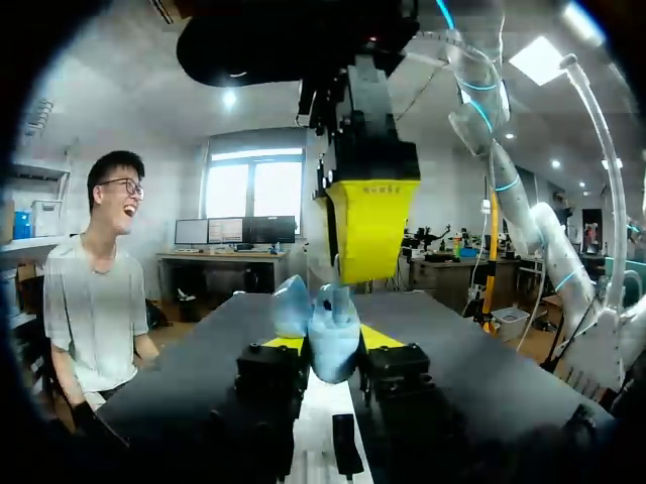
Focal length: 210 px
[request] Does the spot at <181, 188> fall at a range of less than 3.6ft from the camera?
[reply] no
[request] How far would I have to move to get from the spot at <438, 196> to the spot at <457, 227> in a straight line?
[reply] 1.8ft
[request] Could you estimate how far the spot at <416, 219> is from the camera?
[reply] 9.2ft
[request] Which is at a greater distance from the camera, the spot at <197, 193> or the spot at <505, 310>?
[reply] the spot at <197, 193>
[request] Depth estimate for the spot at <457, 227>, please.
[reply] 9.2ft
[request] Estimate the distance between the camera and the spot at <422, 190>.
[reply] 9.1ft
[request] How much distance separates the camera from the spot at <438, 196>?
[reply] 9.1ft
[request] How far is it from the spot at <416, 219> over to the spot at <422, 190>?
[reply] 1.5ft
